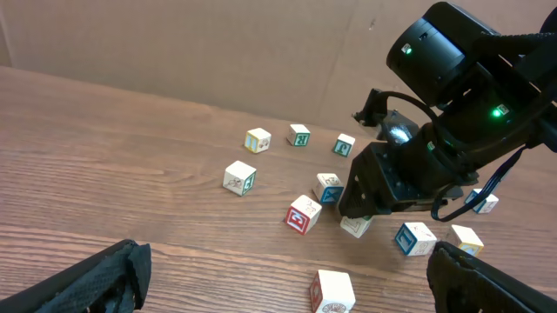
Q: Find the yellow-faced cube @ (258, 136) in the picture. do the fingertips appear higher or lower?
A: lower
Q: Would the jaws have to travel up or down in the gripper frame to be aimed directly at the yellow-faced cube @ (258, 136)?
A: down
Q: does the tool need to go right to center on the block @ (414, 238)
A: yes
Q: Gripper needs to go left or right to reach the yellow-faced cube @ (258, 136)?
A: left
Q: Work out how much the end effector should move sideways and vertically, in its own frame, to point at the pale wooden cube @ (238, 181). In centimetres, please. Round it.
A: left 5 cm / down 11 cm
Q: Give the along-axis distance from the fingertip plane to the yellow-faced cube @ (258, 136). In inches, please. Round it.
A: about 14 in
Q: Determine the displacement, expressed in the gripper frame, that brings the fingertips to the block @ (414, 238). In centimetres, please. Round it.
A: right 16 cm / down 16 cm / forward 19 cm
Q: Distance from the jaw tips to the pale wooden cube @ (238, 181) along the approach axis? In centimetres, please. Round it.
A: about 24 cm
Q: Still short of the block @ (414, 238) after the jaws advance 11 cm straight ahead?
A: yes
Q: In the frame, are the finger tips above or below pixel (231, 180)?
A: below
